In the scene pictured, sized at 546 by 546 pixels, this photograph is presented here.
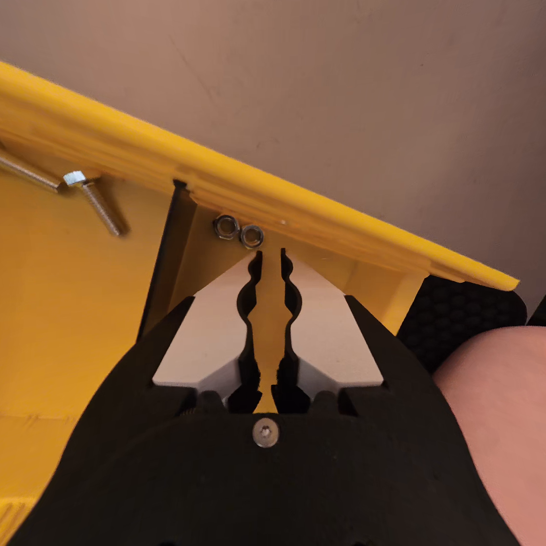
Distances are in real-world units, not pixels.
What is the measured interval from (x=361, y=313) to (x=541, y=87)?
0.847 ft

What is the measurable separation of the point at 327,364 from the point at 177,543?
0.156 ft

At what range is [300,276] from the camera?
0.352 feet

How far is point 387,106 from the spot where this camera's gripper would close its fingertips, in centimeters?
13.2

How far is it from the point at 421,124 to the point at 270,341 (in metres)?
0.203

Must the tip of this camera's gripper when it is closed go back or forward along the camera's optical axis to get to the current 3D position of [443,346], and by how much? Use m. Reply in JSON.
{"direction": "forward", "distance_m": 0.062}

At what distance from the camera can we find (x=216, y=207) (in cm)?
13.9

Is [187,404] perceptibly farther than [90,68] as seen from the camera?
No

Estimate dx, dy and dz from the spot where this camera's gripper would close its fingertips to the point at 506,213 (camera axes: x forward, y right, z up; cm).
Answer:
(5.6, 21.3, 4.0)

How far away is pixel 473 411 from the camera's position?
18.2 cm

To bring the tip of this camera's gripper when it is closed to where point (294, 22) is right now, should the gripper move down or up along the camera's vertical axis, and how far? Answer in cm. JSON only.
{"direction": "up", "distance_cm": 13.5}

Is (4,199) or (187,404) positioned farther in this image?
(4,199)

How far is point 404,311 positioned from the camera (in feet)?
0.492

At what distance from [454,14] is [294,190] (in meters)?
0.209

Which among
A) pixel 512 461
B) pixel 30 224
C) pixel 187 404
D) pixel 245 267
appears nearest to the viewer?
pixel 187 404

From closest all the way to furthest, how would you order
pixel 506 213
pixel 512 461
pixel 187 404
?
1. pixel 187 404
2. pixel 512 461
3. pixel 506 213

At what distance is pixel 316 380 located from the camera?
67 millimetres

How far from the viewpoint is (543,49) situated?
0.172m

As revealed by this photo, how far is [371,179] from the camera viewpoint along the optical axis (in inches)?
6.86

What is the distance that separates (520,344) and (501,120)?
0.185 meters

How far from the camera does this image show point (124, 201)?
14.2 centimetres

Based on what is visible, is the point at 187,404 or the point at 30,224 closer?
the point at 187,404

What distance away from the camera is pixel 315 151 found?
0.525 feet

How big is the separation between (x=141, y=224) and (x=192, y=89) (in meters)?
0.087

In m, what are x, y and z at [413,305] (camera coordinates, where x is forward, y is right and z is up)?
(0.193, 0.118, -0.028)

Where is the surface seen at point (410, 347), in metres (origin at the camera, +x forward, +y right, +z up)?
(0.207, 0.124, -0.067)

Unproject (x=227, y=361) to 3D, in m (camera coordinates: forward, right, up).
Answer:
(0.069, -0.014, -0.027)
